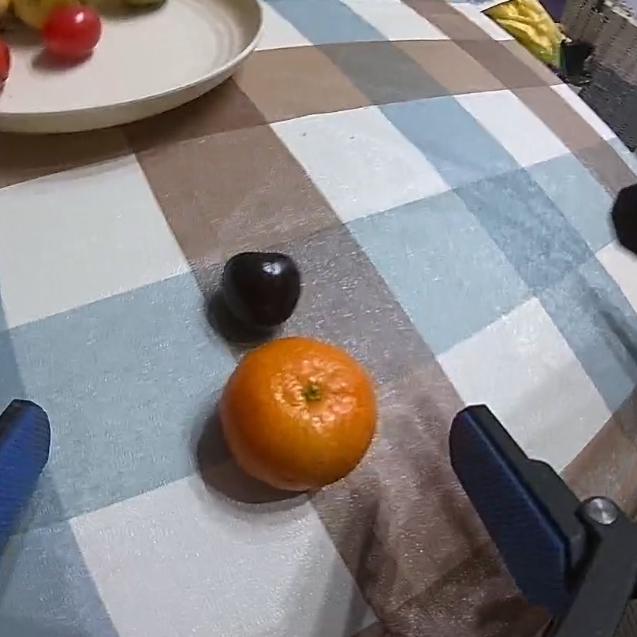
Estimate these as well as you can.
<question>Please give distance of the orange near <299, 402> from the small dark fruit near <259, 281>. Give it in cm.</question>
<answer>4.5 cm.</answer>
<question>Planning a pinch grasp on the orange near <299, 402>: how wide is it, in cm?</question>
<answer>3.9 cm.</answer>
<question>How wide do my fingers need to spread to hold the small dark fruit, in cm?</question>
<answer>2.4 cm.</answer>
<question>Depth to the tomato near <71, 31>, please. Give it in cm.</question>
<answer>21.1 cm.</answer>
